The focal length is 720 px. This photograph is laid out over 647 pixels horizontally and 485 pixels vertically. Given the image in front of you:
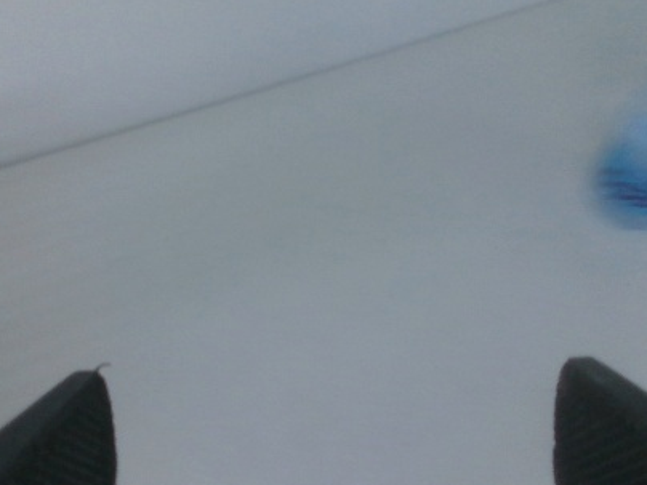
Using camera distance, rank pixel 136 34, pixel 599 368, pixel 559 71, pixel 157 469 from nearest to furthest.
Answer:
pixel 599 368, pixel 157 469, pixel 136 34, pixel 559 71

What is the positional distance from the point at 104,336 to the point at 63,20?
8.13 inches

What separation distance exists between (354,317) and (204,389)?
0.353 feet

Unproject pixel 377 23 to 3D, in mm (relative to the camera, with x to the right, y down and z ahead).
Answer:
(44, -181, 598)

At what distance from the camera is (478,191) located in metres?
0.551

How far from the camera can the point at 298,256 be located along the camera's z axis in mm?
506

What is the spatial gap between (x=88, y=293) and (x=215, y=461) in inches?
5.79

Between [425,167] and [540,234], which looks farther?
[425,167]

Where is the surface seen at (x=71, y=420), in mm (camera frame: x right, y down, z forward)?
(-35, 25, 100)

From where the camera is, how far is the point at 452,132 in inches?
23.24

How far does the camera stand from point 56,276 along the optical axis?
0.489 meters

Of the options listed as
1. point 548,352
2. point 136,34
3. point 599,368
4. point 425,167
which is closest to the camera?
point 599,368

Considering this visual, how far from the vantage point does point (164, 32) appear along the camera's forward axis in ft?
1.675

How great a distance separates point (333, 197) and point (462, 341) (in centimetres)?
14.7

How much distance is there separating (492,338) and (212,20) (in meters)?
0.297

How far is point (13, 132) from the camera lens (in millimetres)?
518

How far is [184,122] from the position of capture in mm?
585

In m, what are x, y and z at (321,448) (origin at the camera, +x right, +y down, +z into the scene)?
(-0.001, 0.120, 0.421)

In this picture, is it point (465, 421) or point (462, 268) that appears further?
point (462, 268)

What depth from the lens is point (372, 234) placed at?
52.1 centimetres

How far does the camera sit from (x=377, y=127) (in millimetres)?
590

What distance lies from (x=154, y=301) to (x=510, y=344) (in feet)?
0.767

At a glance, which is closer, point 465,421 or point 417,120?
point 465,421
